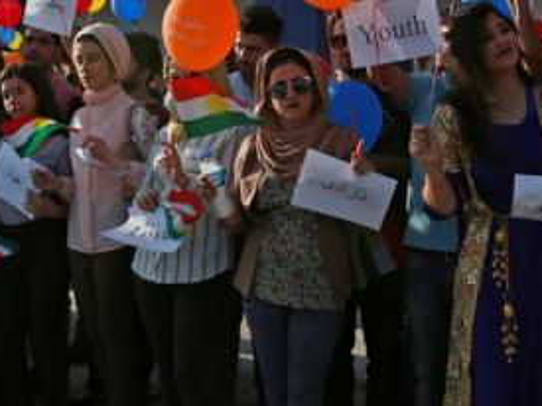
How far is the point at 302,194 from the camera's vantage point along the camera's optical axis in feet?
10.2

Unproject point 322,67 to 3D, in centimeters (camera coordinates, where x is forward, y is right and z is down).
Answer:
(337, 18, -47)

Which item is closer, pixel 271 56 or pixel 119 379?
pixel 271 56

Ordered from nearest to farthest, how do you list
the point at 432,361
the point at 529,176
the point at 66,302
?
the point at 529,176, the point at 432,361, the point at 66,302

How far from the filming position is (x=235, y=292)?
3801mm

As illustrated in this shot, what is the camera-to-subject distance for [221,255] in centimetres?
350

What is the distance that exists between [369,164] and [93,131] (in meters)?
1.31

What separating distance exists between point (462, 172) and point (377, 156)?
26.3 inches

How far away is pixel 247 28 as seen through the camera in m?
4.02

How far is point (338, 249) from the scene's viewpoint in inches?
130

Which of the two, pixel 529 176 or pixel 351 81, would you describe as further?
pixel 351 81

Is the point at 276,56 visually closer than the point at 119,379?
Yes

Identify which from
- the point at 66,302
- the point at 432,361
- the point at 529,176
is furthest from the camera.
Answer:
the point at 66,302

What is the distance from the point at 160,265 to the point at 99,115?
75 centimetres

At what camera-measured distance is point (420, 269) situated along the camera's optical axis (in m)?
3.42

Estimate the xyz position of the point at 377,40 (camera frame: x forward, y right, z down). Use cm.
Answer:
(342, 38, -58)

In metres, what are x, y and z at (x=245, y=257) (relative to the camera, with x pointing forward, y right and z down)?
(3.38, -0.09, 0.19)

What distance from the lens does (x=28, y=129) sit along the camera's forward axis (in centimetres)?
400

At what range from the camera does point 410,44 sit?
3.35 metres

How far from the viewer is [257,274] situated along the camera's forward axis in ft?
10.9

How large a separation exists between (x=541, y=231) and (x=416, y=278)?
2.00 feet

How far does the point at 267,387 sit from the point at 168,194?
0.76 metres

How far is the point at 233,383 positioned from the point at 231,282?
888 millimetres
